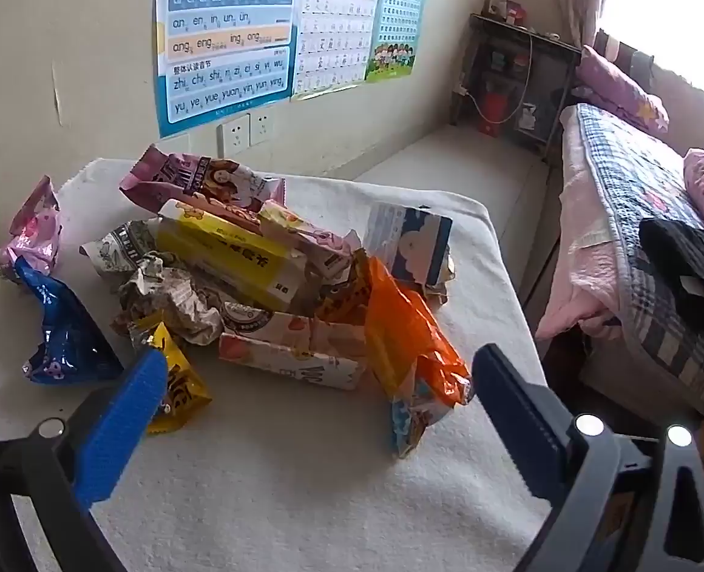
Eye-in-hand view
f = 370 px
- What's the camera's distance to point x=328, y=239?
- 26.6 centimeters
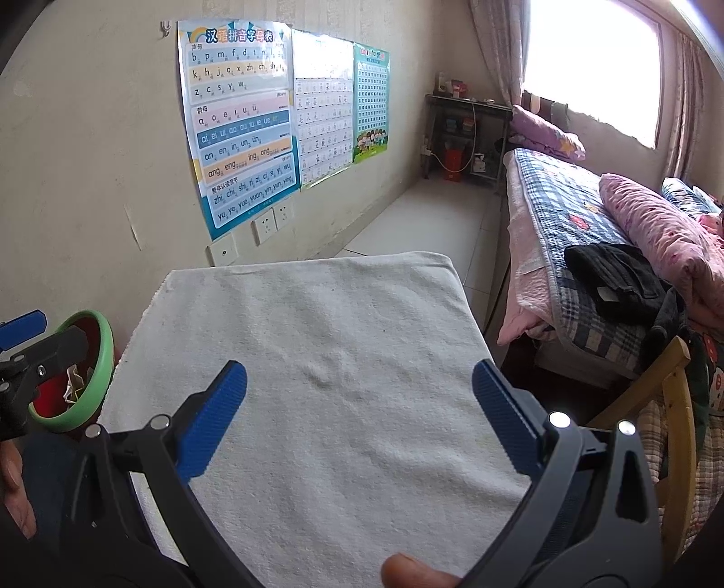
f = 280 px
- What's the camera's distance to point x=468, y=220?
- 160.7 centimeters
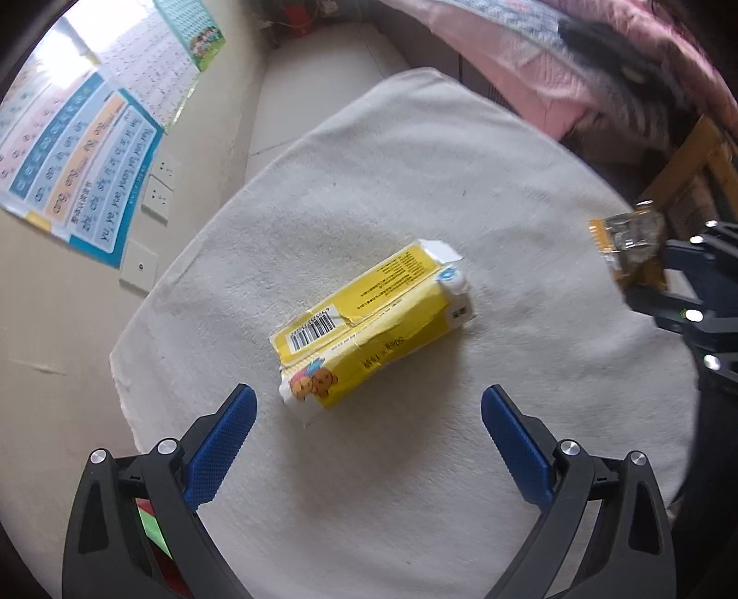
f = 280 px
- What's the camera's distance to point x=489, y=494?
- 15.4 centimeters
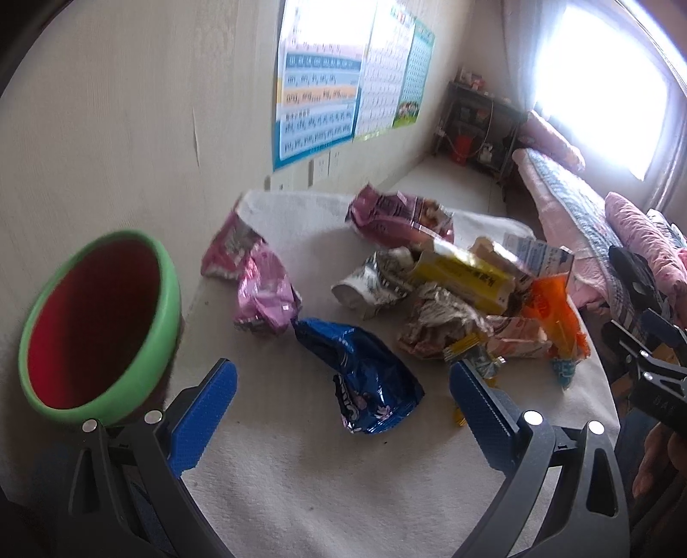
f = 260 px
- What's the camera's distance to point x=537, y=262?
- 26.5 centimeters
